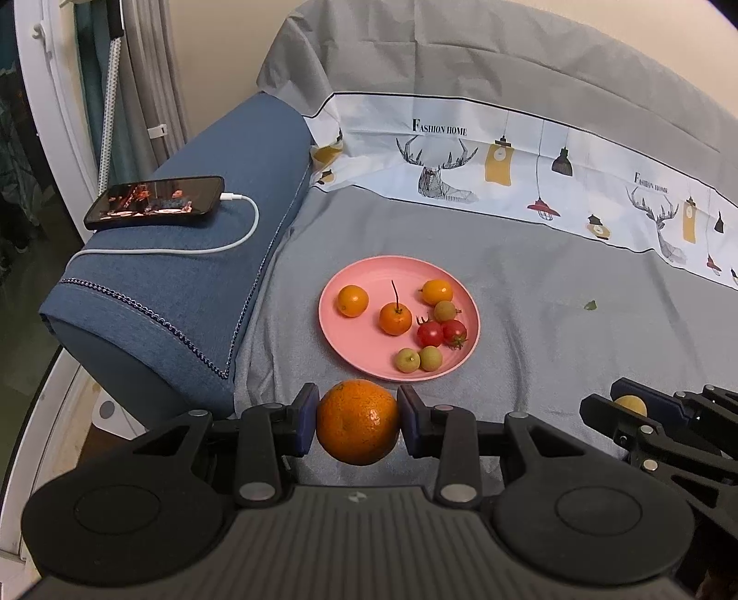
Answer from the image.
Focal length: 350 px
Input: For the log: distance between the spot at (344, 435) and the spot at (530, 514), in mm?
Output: 78 mm
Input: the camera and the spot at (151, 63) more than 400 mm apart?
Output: Yes
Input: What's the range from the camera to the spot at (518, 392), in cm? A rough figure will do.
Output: 37 cm
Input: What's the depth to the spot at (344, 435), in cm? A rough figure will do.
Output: 12 cm
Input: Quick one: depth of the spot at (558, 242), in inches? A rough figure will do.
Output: 22 in
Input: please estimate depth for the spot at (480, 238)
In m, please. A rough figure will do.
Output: 0.56 m
